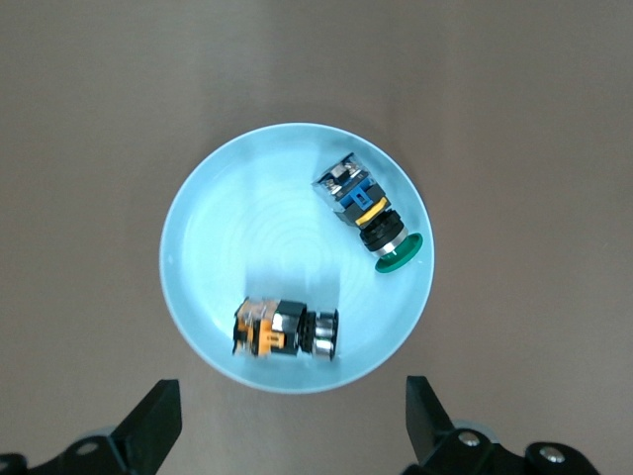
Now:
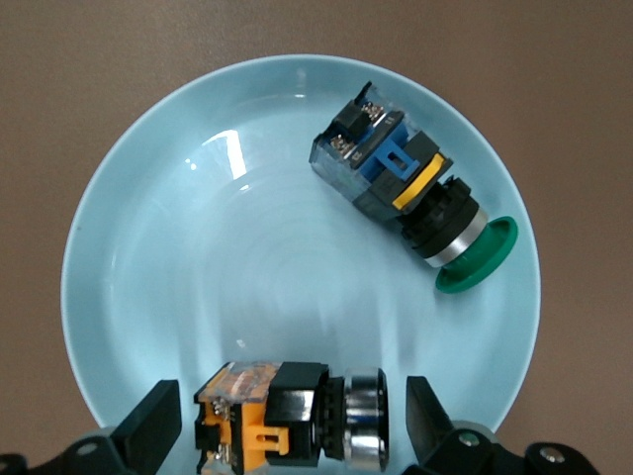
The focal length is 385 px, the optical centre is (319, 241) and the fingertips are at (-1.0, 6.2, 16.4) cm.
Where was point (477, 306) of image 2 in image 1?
[397, 281]
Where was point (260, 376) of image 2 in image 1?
[268, 306]
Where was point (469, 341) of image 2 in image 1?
[390, 301]
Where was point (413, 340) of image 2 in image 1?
[358, 296]
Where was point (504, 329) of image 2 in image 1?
[410, 296]
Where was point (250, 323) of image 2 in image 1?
[263, 275]
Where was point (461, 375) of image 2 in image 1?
[382, 319]
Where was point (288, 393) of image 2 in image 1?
[285, 316]
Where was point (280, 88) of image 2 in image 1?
[299, 138]
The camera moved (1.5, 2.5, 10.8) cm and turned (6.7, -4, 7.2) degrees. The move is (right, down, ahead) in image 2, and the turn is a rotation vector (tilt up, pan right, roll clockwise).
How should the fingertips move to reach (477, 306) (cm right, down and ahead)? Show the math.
Same point in image 1: (397, 281)
Lens distortion: small
Without the rotation = (397, 281) rotated by (-6.7, 4, -7.2) degrees = (435, 316)
Shift in x = 435 - 477 = -42 px
Pixels from centre = 435 - 319 = 116 px
Depth = (focal length * move right - pixels from centre * move ahead) / shift = (385 * 1.5 - 116 * 10.8) / (-42) = (577.5 - 1252.8) / (-42) = -675.3 / (-42) = 16.1 cm
Right of the camera = (x - centre x) * depth / focal length = (477 - 319) * 16.1 / 385 = 6.6 cm
Down from the camera = (y - centre y) * depth / focal length = (306 - 241) * 16.1 / 385 = 2.7 cm
From the fingertips = (right, down, depth) - fingertips = (6.6, 2.7, 16.1) - (-1.0, 6.2, 16.4) = (7.6, -3.5, -0.3) cm
If I closed now, would that point be between the fingertips? no
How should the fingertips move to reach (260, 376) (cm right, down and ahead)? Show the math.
Same point in image 1: (268, 306)
Lens distortion: small
Without the rotation = (268, 306) rotated by (-6.7, 4, -7.2) degrees = (306, 357)
Shift in x = 306 - 260 = 46 px
Pixels from centre = 306 - 319 = -13 px
Depth = (focal length * move right - pixels from centre * move ahead) / shift = (385 * 1.5 - (-13) * 10.8) / 46 = (577.5 - (-140.4)) / 46 = 717.9 / 46 = 15.6 cm
Right of the camera = (x - centre x) * depth / focal length = (260 - 319) * 15.6 / 385 = -2.4 cm
Down from the camera = (y - centre y) * depth / focal length = (376 - 241) * 15.6 / 385 = 5.5 cm
From the fingertips = (right, down, depth) - fingertips = (-2.4, 5.5, 15.6) - (-1.0, 6.2, 16.4) = (-1.4, -0.7, -0.8) cm
If I closed now, would that point be between the fingertips? yes
